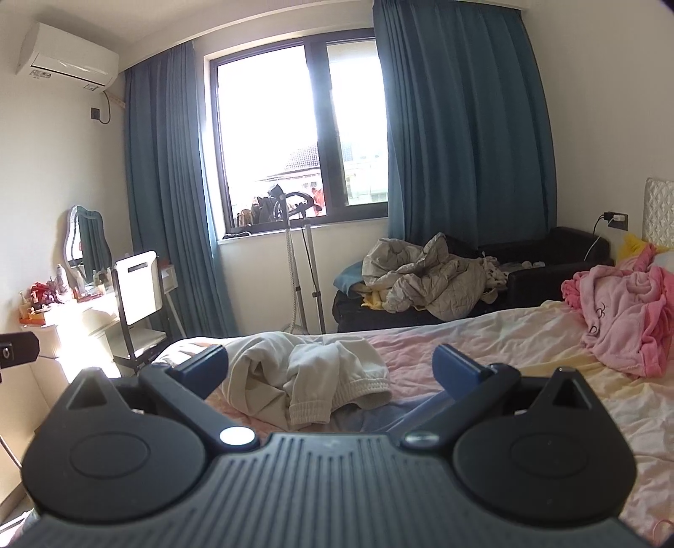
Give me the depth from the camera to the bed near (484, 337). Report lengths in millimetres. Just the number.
826
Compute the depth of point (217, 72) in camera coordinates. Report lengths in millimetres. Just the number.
1975
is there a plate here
No
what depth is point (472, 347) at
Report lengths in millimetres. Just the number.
800
